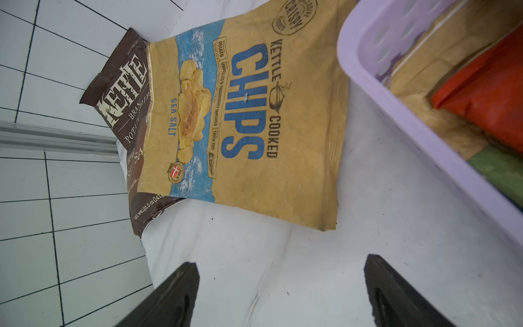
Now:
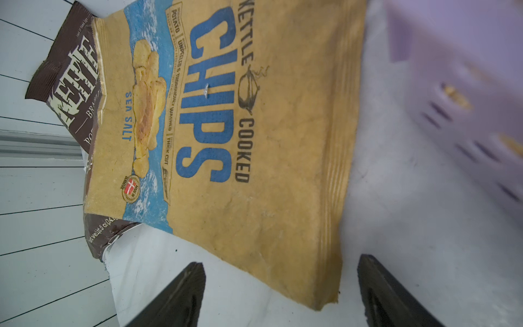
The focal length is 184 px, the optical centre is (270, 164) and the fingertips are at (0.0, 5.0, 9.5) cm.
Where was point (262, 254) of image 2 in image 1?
[287, 200]
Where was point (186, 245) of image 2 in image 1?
[223, 211]
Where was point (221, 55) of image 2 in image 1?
[256, 74]
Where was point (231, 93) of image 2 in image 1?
[264, 99]
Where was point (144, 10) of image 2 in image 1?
[193, 39]
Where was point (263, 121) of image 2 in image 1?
[287, 117]
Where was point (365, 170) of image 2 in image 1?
[352, 147]
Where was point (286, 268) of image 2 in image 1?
[303, 207]
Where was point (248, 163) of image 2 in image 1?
[276, 145]
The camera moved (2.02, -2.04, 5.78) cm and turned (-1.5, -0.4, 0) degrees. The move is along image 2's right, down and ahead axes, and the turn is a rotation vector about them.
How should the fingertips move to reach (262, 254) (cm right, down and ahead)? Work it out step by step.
Same point in image 1: (287, 200)
Lens distortion: small
Without the rotation = (287, 200) rotated by (1.5, 0.4, 0) degrees = (288, 195)
Parallax in y = 195 - 254 = -59 px
Pixels from centre = 195 - 164 = 31 px
Depth = (focal length · move down - pixels from centre · move ahead) / parallax = (184 · (-2.04) - 31 · 5.78) / (-59) = (-375.36 - 179.18) / (-59) = -554.54 / (-59) = 9.4 cm
Right of the camera ≈ -0.4 cm
Down from the camera ≈ 4.3 cm
Offset = (right, down, depth) - fingertips = (-0.4, 4.3, 9.4) - (0.0, 5.0, 9.5) = (-0.4, -0.7, -0.1) cm
Would the fingertips close on that exact spot? yes
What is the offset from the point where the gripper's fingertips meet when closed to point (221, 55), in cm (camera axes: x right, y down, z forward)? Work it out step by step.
Same point in image 1: (256, 74)
Lens distortion: small
Without the rotation = (256, 74) rotated by (1.5, 0.4, 0) degrees = (257, 68)
Parallax in x = 257 - 221 = 36 px
Pixels from centre = 257 - 270 = -13 px
Depth = (focal length · move right - pixels from centre · move ahead) / parallax = (184 · 2.02 - (-13) · 5.78) / 36 = (371.68 - (-75.14)) / 36 = 446.82 / 36 = 12.4 cm
Right of the camera ≈ -3.3 cm
Down from the camera ≈ -6.9 cm
Offset = (right, down, depth) - fingertips = (-3.3, -6.9, 12.4) - (0.0, 5.0, 9.5) = (-3.3, -11.9, 2.9) cm
Would the fingertips close on that exact spot? no
